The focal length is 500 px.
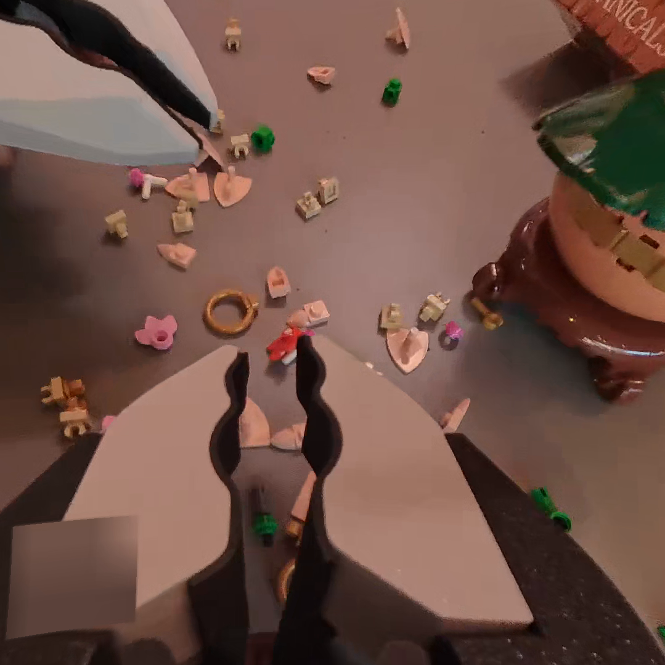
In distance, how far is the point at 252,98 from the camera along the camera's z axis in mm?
258

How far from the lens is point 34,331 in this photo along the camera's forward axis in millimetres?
172

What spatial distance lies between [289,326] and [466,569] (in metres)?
0.132

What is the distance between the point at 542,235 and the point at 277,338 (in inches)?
4.20

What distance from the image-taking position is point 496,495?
8.2 cm

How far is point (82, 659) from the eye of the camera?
0.052 meters

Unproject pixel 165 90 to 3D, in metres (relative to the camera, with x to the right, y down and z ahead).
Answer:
(-0.046, -0.064, 0.137)

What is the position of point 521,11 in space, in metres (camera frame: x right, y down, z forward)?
(0.109, -0.188, 0.334)

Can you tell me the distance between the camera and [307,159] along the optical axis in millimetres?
241

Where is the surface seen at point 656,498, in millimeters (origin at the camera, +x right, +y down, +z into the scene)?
(110, 58, 178)

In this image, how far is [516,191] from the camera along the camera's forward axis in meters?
0.250

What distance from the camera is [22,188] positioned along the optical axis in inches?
8.09

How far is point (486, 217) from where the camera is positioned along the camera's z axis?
0.238 meters

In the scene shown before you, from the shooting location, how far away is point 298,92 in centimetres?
26.5
